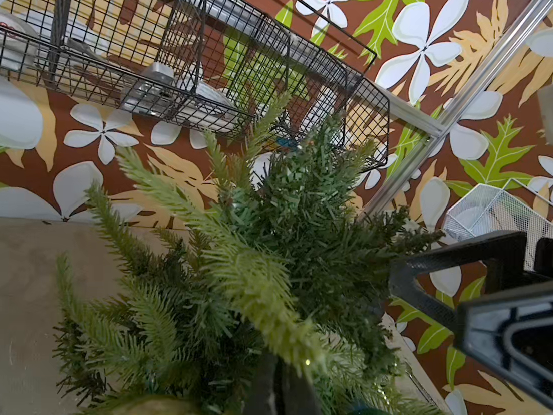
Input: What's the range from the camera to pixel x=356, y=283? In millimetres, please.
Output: 206mm
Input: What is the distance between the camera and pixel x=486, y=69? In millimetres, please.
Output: 751mm
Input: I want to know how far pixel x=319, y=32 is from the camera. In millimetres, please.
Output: 517mm
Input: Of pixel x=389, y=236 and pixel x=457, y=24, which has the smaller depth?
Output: pixel x=389, y=236
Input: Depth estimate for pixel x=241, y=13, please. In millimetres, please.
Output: 412mm
